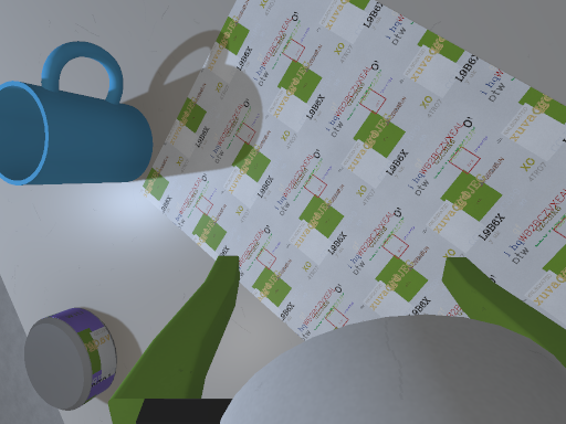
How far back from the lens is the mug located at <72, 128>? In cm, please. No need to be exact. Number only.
25
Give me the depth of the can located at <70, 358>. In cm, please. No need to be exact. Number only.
33
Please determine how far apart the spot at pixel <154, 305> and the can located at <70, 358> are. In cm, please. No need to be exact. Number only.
8
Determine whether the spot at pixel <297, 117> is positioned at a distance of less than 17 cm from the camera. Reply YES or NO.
NO.
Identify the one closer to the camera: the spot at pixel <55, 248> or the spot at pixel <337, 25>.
spot at pixel <337, 25>
